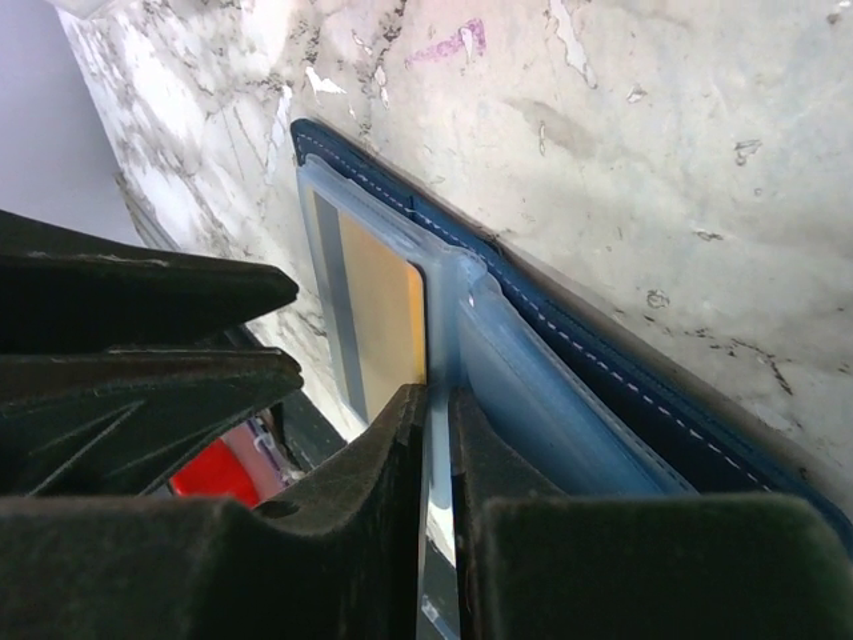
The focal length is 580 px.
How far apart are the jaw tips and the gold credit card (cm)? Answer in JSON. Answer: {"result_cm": 3.3}
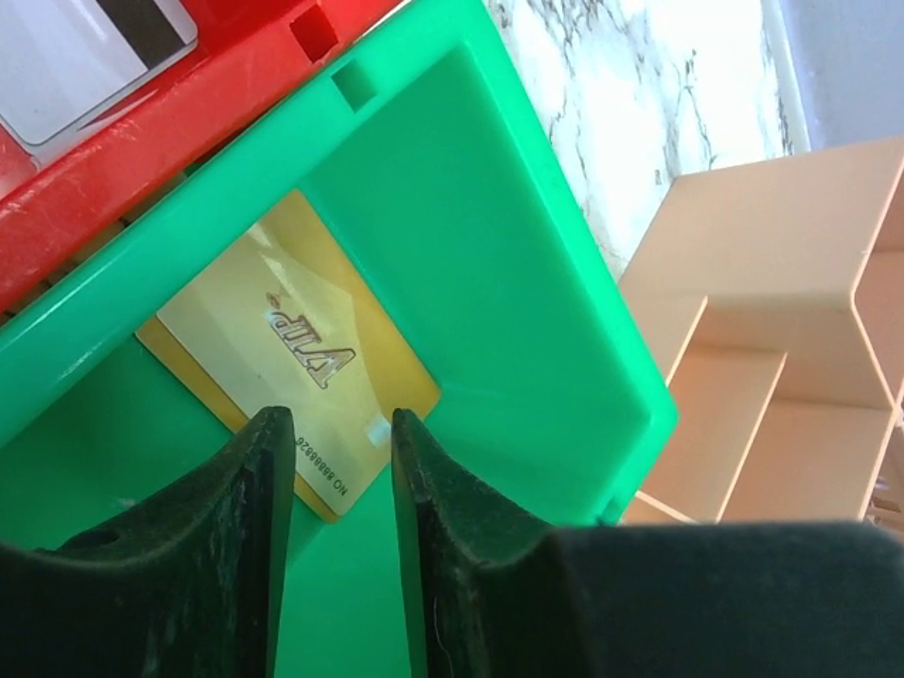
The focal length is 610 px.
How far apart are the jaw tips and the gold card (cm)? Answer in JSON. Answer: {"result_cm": 3.8}
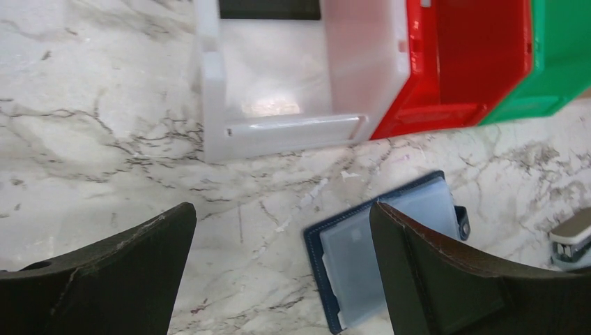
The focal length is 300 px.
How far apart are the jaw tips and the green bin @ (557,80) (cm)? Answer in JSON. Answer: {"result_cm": 30.3}
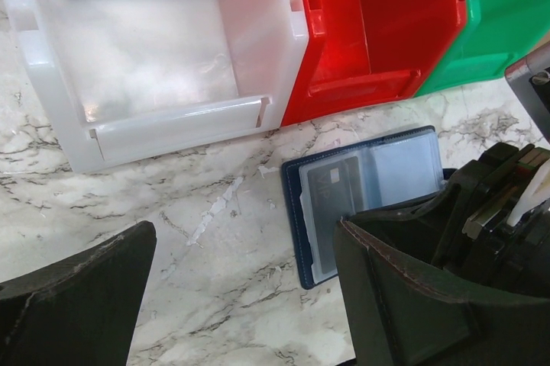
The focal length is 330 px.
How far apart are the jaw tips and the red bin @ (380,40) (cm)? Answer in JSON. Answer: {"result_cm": 20.0}
